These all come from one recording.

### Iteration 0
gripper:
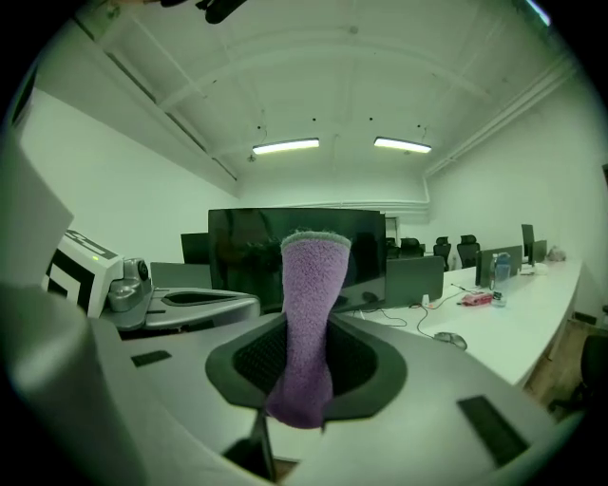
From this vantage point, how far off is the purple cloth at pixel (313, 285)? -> 0.09 m
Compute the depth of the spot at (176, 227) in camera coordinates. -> 1.86 m

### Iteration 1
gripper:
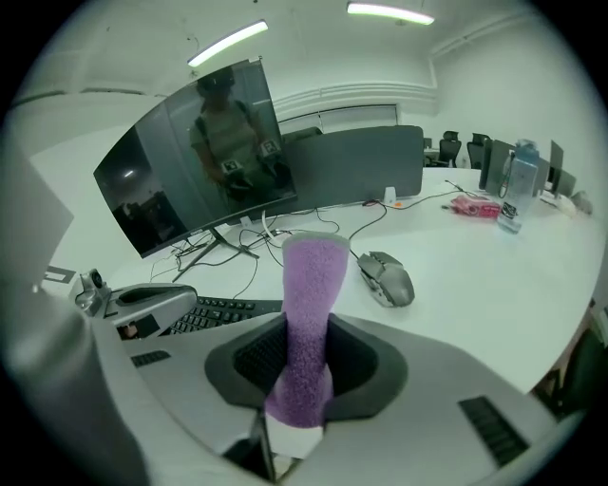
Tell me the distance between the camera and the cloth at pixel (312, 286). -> 0.10 m
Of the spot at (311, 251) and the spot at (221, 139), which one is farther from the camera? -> The spot at (221, 139)
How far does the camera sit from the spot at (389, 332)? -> 0.06 m
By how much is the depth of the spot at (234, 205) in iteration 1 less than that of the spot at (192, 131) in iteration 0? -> 1.58 m
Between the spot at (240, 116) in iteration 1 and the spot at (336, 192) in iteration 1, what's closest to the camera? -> The spot at (240, 116) in iteration 1
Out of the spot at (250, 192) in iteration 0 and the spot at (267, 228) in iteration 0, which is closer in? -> The spot at (267, 228) in iteration 0
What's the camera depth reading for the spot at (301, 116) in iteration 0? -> 2.12 m
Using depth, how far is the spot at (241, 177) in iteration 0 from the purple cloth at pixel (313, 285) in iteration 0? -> 4.68 m
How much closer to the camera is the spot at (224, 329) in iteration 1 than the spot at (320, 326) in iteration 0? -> 0.02 m
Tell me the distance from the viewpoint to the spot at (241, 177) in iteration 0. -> 3.83 m
